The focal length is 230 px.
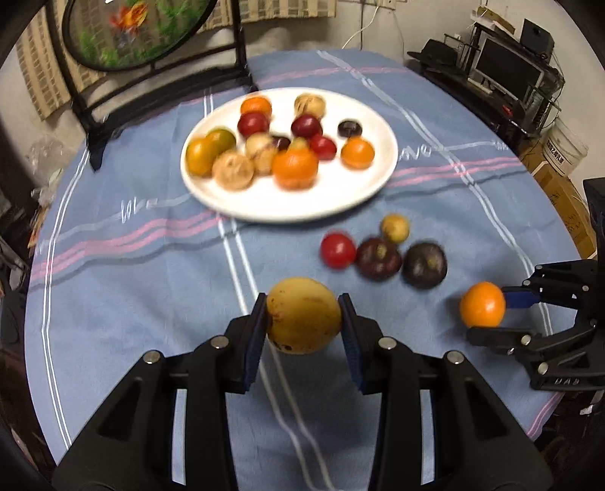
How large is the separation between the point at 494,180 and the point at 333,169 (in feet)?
0.841

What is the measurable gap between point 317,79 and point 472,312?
0.457 metres

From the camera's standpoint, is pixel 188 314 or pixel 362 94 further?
pixel 362 94

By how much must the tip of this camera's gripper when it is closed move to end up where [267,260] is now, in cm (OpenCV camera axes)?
(-3.0, -1.6, 7.5)

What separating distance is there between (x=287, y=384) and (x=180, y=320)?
4.10 inches

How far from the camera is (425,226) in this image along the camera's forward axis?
8.65 inches

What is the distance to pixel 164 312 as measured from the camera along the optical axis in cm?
17.3

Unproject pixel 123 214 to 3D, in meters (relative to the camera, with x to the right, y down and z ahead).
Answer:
(-0.225, -0.031, 0.228)

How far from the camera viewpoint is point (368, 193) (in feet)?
0.648

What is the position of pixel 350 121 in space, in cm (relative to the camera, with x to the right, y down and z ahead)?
(6.3, -15.3, 26.8)

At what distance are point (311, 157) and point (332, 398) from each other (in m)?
0.210

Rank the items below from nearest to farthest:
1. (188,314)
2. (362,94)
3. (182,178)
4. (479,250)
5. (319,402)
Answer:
(319,402)
(188,314)
(479,250)
(182,178)
(362,94)

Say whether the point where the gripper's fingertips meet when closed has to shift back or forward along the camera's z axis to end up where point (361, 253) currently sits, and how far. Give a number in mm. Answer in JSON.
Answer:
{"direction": "forward", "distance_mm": 60}

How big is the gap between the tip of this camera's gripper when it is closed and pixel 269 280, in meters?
0.072

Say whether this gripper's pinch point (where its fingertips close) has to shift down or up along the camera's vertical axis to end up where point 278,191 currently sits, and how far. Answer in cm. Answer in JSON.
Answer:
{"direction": "up", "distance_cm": 8.4}

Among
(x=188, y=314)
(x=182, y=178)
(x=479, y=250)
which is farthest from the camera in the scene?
(x=182, y=178)

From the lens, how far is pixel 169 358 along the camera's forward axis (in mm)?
69

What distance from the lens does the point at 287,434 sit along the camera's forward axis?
12.6 centimetres

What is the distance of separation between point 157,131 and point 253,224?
29.2 centimetres

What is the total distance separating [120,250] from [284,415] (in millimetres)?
236

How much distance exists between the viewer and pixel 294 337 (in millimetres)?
94

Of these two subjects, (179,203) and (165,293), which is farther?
(179,203)

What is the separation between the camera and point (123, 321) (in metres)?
0.164

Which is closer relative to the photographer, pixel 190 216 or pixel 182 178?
pixel 190 216

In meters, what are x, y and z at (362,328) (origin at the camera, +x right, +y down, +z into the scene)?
(0.025, 0.037, 0.088)

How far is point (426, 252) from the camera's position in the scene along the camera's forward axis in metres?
0.185

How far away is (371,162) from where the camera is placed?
0.789 feet
